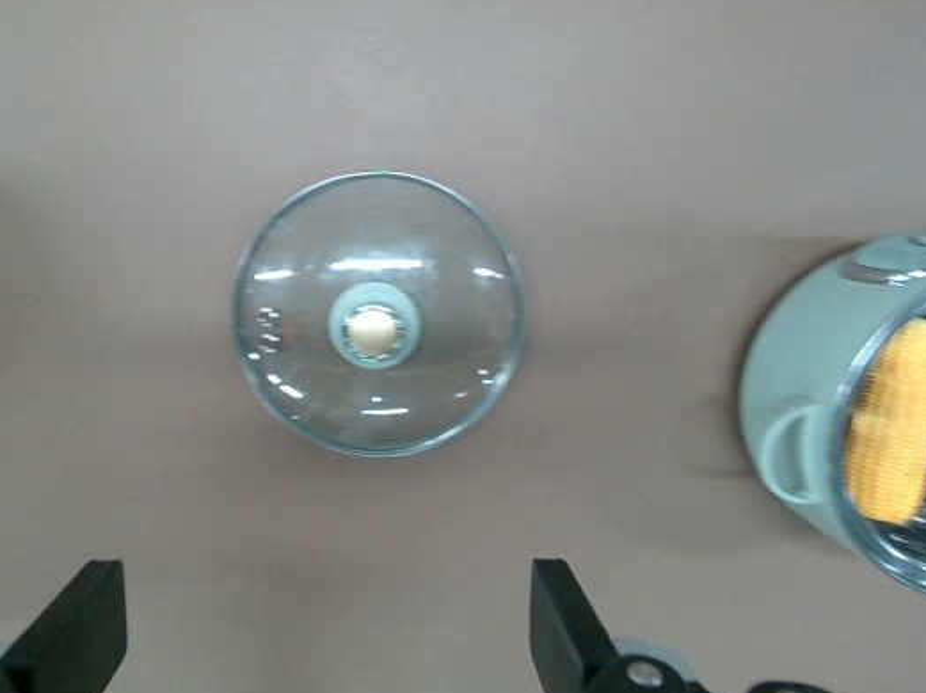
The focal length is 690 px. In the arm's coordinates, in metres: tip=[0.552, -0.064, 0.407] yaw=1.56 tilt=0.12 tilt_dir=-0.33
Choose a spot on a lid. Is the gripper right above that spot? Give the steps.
Lid: at (377, 294)
Spot straight below the gripper: (380, 287)
Gap right in the picture ≈ -0.002 m
Gap up in the picture ≈ -0.005 m
Picture right, in the arm's axes = (cos(yaw), sin(yaw)) = (cos(1.56), sin(1.56)) = (0.011, 1.000)
Picture up, in the arm's axes = (-sin(yaw), cos(yaw)) = (-1.000, 0.011)
Move = gap right × picture right + gap up × picture up = -0.002 × (0.011, 1.000) + (-0.005) × (-1.000, 0.011) = (0.005, -0.002) m
Target = tip + move = (0.552, -0.064) + (0.005, -0.002) = (0.557, -0.066) m
Length of the move = √(0.005² + (-0.002)²) = 0.005 m
Lined up (within 0.02 m)? 0.005 < 0.02, so yes
